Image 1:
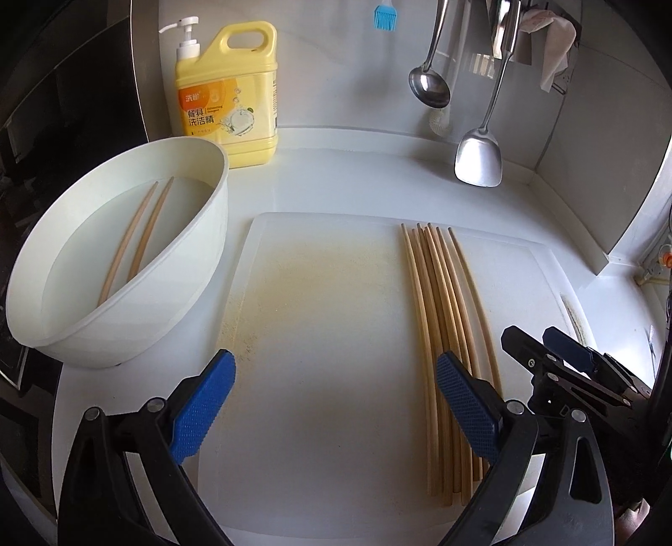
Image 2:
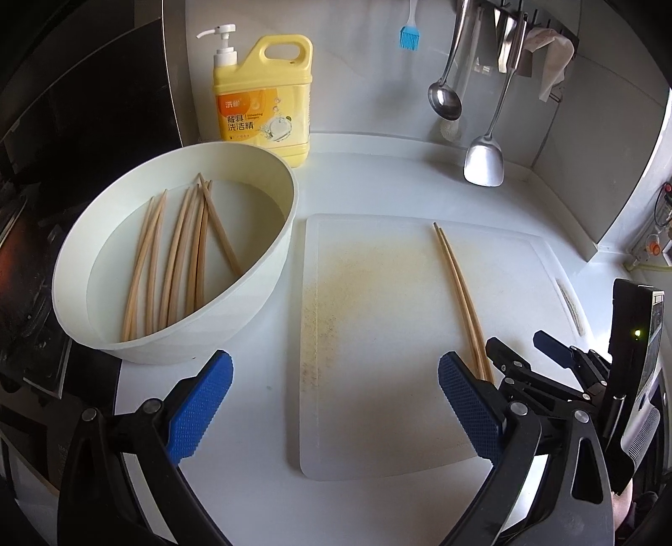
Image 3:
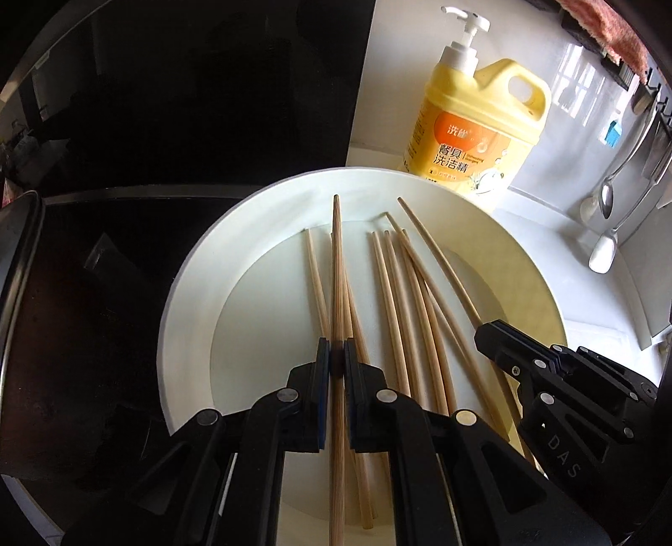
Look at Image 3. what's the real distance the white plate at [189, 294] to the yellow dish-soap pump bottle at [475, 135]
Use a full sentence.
The vector from the white plate at [189, 294] to the yellow dish-soap pump bottle at [475, 135] has a length of 27.5 centimetres.
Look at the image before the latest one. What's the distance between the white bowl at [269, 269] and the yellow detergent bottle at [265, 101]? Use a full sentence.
Going straight from the white bowl at [269, 269] to the yellow detergent bottle at [265, 101] covers 25.8 centimetres.
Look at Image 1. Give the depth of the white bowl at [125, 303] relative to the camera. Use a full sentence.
The depth of the white bowl at [125, 303] is 11.0 centimetres.
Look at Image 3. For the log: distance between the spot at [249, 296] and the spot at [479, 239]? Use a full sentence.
In the real scene, the spot at [249, 296] and the spot at [479, 239] are separated by 21.3 centimetres, point to point.
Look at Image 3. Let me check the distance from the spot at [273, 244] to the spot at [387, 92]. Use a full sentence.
From the spot at [273, 244] to the spot at [387, 92] it is 22.8 centimetres.
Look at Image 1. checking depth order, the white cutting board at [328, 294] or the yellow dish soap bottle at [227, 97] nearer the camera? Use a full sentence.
Depth-wise, of the white cutting board at [328, 294] and the yellow dish soap bottle at [227, 97], the nearer is the white cutting board.
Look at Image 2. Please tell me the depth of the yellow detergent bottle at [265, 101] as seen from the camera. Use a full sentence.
The camera is separated from the yellow detergent bottle at [265, 101] by 27.9 centimetres.
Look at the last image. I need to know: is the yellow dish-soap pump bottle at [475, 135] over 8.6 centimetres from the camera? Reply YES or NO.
YES
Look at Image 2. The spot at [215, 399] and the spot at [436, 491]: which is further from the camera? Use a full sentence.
Comparing the spot at [436, 491] and the spot at [215, 399], the more distant object is the spot at [436, 491].
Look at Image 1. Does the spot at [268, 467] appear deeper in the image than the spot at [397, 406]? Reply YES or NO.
NO
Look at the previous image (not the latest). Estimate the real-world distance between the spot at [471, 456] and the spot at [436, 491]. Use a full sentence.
The 3D distance between the spot at [471, 456] and the spot at [436, 491] comes to 4.1 centimetres.
